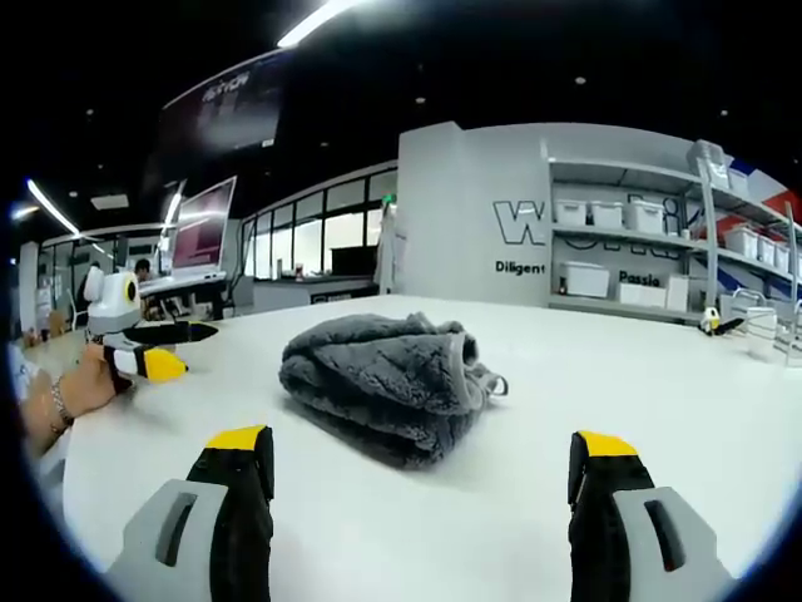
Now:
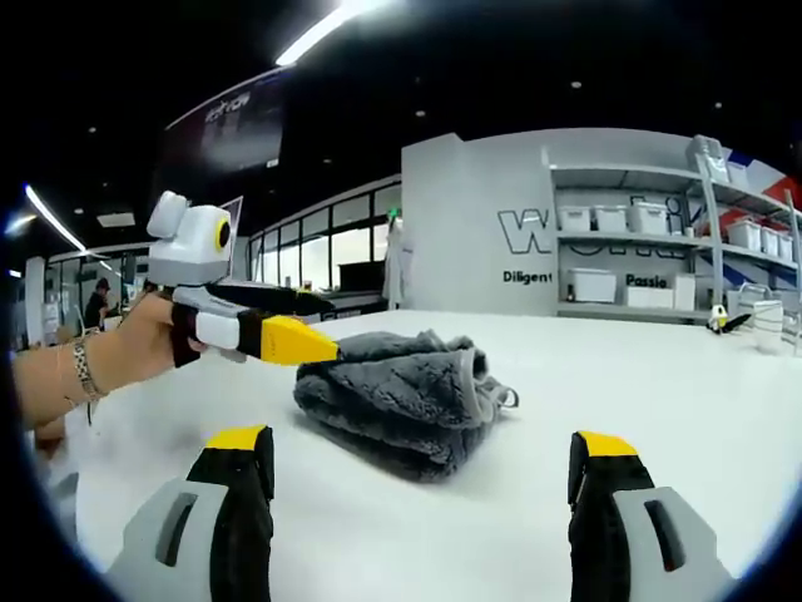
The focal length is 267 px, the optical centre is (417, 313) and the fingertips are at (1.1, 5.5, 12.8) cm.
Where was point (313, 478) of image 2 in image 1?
[297, 462]
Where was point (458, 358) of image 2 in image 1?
[447, 341]
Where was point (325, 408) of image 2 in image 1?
[310, 390]
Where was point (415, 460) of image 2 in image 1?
[400, 446]
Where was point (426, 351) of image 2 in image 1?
[415, 333]
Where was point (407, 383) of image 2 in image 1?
[394, 365]
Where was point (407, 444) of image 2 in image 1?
[393, 429]
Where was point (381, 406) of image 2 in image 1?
[367, 390]
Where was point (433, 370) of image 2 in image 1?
[421, 353]
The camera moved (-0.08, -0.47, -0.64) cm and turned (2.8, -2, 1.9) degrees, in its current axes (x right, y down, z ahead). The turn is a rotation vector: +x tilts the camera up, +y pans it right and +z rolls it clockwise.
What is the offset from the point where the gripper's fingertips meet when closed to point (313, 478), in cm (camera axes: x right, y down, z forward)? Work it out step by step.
Same point in image 1: (297, 462)
Lens distortion: too large to triangulate
Depth by eye ≈ 16.2 cm
Right of the camera ≈ -7.8 cm
Down from the camera ≈ 12.4 cm
From the fingertips = (right, down, depth) - fingertips = (-7.8, 12.4, 16.2) - (1.1, 5.5, 12.8) = (-8.9, 6.9, 3.4) cm
Is that point where the fingertips would close? no
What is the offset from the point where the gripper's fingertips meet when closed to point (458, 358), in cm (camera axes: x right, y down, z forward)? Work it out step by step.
Same point in image 1: (447, 341)
Lens distortion: small
With the camera's turn undone = (447, 341) rotated by (-2.8, 2, -1.9) degrees = (458, 353)
Parallax in y = 353 - 358 = -5 px, too small to triangulate
Depth by eye ≈ 17.9 cm
Right of the camera = (x - centre x) * depth / focal length = (458 - 417) * 17.9 / 267 = 2.7 cm
Down from the camera = (y - centre y) * depth / focal length = (358 - 313) * 17.9 / 267 = 3.0 cm
From the fingertips = (right, down, depth) - fingertips = (2.7, 3.0, 17.9) - (1.1, 5.5, 12.8) = (1.6, -2.5, 5.1) cm
Is that point where the fingertips would close? no
